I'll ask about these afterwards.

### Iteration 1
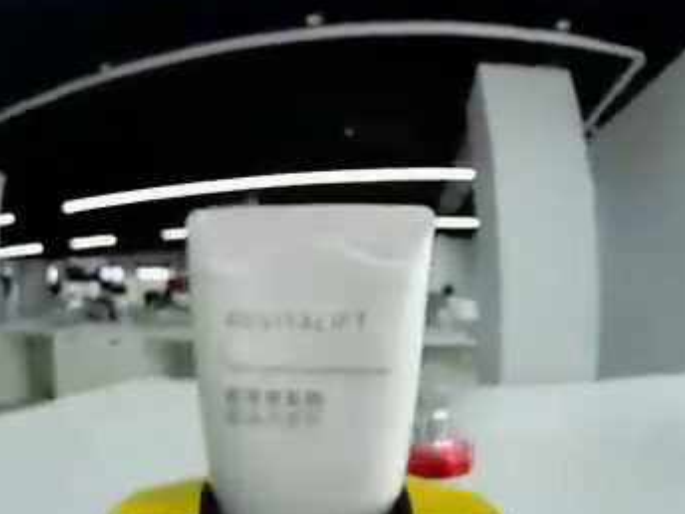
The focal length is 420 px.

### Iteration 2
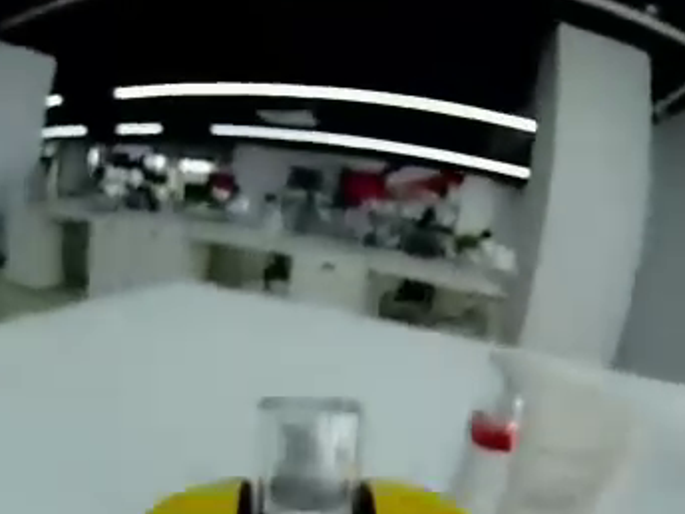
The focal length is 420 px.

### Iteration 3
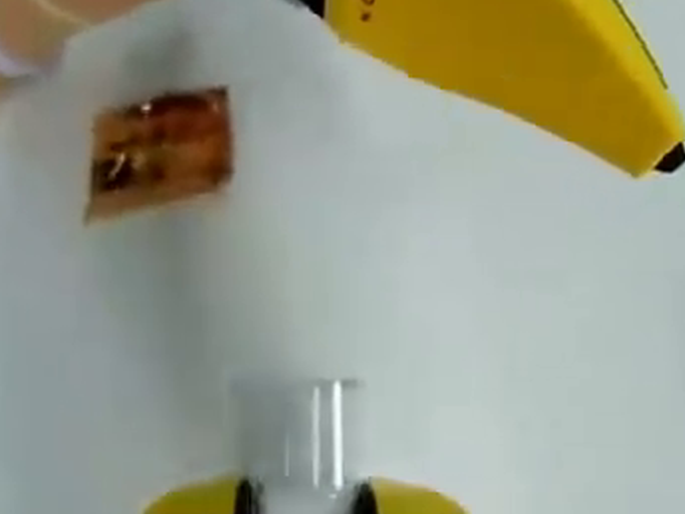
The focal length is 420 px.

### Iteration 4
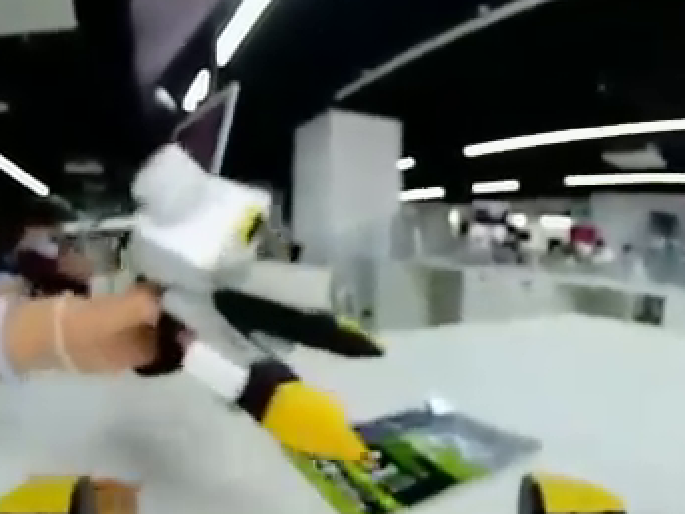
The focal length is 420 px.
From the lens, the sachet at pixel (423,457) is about 0.9 ft away.
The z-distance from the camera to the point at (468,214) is 17.5 ft.
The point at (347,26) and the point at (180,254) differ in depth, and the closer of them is the point at (180,254).
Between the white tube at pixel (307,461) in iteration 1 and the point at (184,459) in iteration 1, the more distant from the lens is the point at (184,459) in iteration 1.
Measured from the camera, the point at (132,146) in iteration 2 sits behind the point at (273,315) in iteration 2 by 12.6 ft.
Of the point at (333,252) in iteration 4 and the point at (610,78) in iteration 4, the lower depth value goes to the point at (610,78) in iteration 4.
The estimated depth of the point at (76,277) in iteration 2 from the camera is 10.6 ft.
